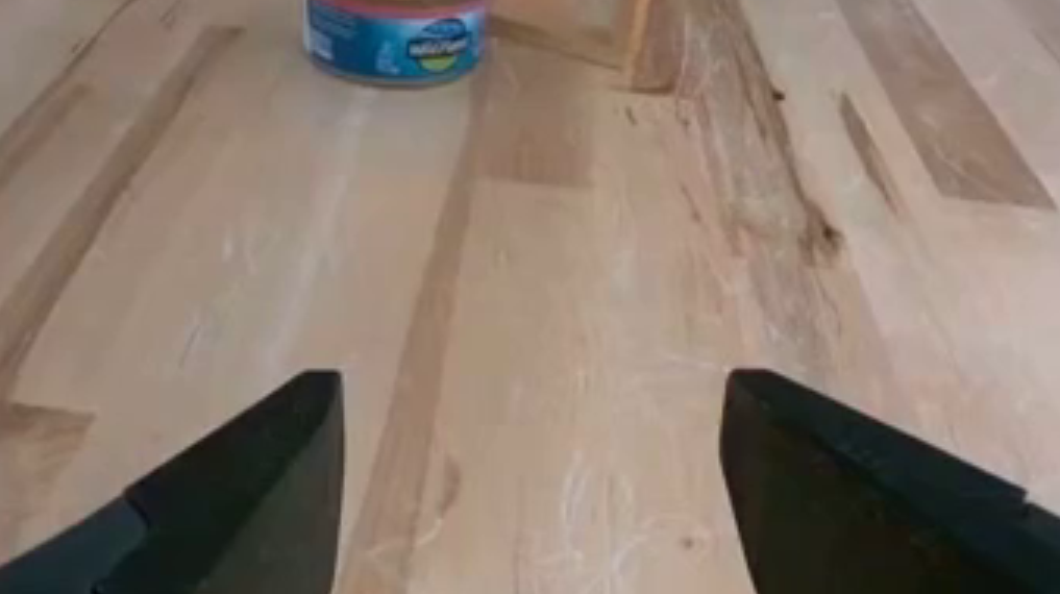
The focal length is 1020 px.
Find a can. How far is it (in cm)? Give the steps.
Pixel: (392, 35)
Endpoints: (305, 4), (485, 21)
Apparent size = √((485 − 305)² + (21 − 4)²) = 181 px
Actual size ≈ 7.5 cm
Distance from the camera = focal length × actual size ÷ apparent size = 1020 × 7.5 ÷ 181 = 42.3 cm
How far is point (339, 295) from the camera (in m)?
0.32
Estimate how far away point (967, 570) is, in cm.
6.4
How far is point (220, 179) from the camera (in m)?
0.36
